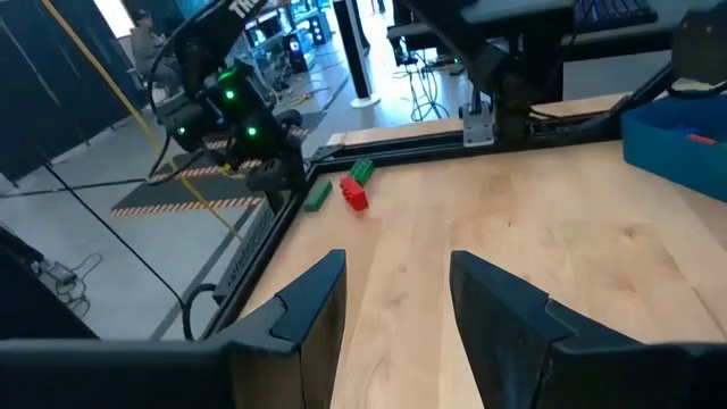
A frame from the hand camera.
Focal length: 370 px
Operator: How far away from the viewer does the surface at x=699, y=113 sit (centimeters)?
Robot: about 50.0cm
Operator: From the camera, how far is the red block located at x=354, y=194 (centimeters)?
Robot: about 57.2cm
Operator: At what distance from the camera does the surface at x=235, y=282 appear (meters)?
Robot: about 0.489m
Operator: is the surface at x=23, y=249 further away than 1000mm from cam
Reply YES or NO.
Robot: YES
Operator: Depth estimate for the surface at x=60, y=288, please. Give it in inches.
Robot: about 86.4in
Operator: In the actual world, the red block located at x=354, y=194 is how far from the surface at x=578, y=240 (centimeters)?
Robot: about 30.8cm
